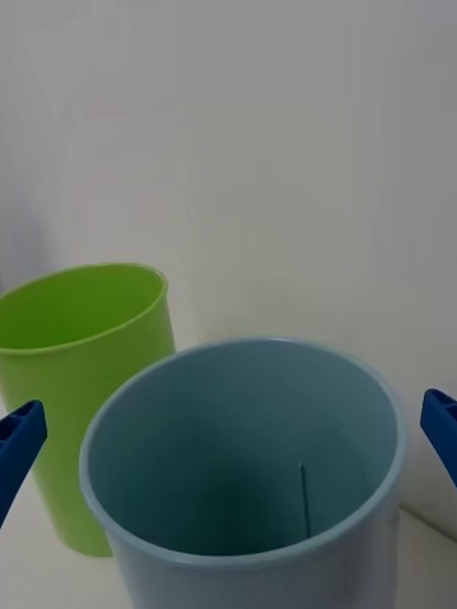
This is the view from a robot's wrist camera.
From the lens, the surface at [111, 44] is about 0.533 m away.
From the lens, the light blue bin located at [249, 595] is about 0.204 m away.
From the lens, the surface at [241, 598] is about 0.205 m away.
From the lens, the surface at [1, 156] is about 0.966 m away.
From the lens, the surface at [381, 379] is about 0.278 m away.
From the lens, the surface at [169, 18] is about 0.447 m away.
